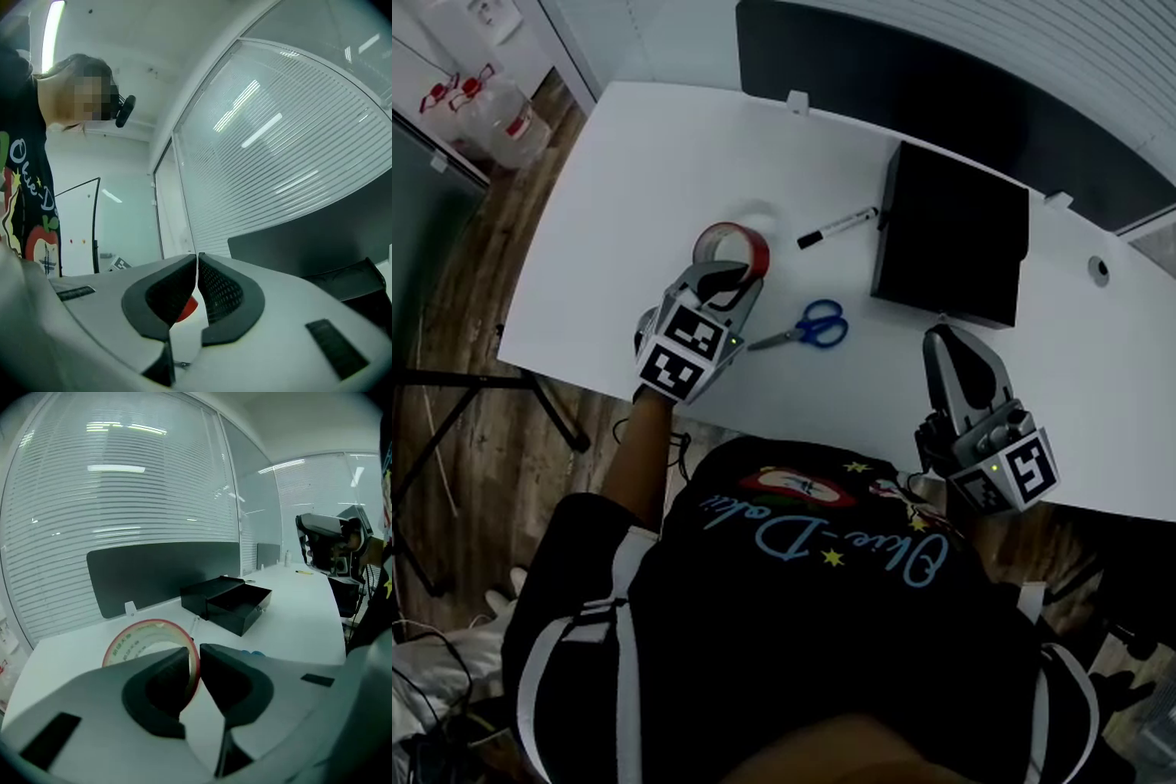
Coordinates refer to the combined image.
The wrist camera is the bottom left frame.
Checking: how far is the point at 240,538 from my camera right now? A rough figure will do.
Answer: 29 inches.
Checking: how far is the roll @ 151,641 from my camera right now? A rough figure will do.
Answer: 5 inches.
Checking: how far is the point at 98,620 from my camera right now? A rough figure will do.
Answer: 13 inches.
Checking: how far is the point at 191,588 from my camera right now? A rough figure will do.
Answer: 17 inches.
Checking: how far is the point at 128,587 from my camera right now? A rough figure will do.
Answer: 14 inches.
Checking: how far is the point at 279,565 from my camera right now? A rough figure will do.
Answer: 46 inches.
